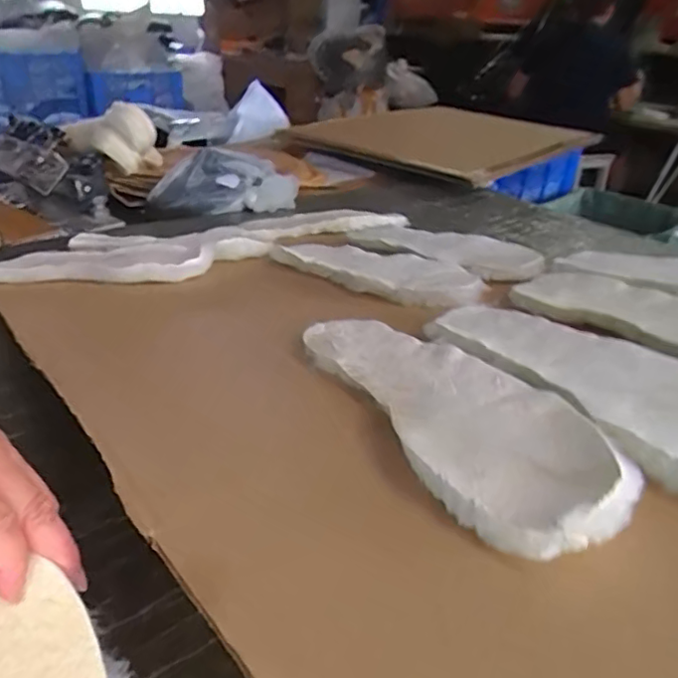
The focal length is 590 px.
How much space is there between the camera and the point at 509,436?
0.310 meters

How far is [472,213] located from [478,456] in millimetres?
893

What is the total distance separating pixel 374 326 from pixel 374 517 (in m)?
0.201

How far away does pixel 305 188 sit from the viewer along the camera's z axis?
1.200m

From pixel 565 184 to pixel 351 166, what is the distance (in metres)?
0.648

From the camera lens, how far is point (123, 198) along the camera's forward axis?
0.983m

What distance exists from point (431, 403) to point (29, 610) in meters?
0.230

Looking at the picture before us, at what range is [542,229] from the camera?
1.073 metres

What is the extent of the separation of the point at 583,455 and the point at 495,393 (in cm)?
8.6

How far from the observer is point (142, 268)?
65.8 centimetres

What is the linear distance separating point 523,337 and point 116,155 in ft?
2.491

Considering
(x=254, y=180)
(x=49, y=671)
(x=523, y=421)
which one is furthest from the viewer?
(x=254, y=180)

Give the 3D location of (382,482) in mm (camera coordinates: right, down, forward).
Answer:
(23, 75, 310)

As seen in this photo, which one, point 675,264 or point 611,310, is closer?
point 611,310

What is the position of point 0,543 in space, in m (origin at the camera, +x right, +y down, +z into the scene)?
(-0.149, 0.090, 0.261)

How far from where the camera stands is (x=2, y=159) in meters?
1.000

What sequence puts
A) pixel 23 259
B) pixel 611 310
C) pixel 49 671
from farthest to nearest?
1. pixel 23 259
2. pixel 611 310
3. pixel 49 671

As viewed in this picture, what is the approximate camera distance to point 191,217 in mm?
970

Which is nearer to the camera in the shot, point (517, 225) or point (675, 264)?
point (675, 264)

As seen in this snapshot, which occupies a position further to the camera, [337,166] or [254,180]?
[337,166]

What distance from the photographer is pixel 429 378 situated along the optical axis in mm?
379

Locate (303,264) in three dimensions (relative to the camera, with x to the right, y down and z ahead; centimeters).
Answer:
(-4.0, -8.4, 67.3)

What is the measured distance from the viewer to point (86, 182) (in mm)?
915
